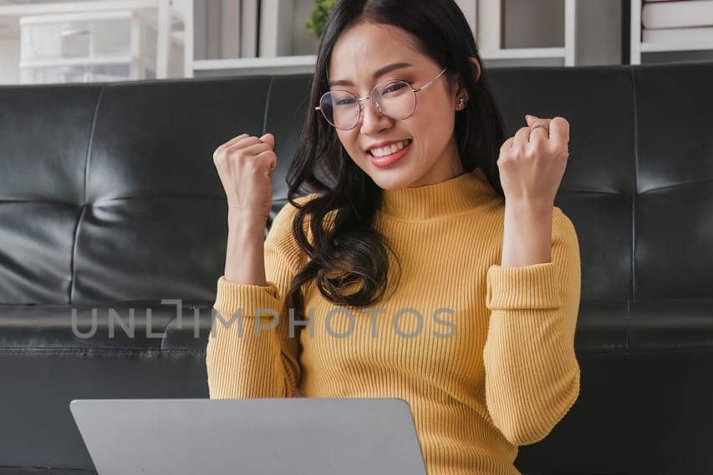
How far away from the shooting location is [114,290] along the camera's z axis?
2.09 metres

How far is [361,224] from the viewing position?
4.74ft

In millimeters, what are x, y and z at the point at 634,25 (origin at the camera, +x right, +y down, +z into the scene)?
(591, -451, 2715)

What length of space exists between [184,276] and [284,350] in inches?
28.1

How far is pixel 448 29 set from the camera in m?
1.39

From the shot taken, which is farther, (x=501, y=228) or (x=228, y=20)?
(x=228, y=20)

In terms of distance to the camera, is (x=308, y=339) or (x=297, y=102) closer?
(x=308, y=339)

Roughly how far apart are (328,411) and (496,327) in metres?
0.26

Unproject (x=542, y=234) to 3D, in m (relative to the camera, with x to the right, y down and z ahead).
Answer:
(0.18, 0.00, 1.24)

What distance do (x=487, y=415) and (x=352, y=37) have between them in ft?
1.46

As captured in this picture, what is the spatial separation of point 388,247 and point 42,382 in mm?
500

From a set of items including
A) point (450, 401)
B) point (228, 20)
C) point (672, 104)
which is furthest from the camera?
point (228, 20)

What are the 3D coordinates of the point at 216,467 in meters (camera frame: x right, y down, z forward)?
(-0.13, 0.21, 1.10)

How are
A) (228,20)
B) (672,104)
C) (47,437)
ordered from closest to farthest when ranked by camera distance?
(47,437) → (672,104) → (228,20)

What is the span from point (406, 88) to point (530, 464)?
0.50 metres

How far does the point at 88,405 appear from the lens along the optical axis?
3.64ft

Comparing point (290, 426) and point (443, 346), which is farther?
point (443, 346)

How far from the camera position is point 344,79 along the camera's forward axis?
4.52ft

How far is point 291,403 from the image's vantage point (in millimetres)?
1052

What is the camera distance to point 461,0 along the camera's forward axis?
2.84 m

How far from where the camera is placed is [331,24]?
4.69ft

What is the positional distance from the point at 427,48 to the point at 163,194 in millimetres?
867

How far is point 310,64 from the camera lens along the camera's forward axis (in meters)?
2.90
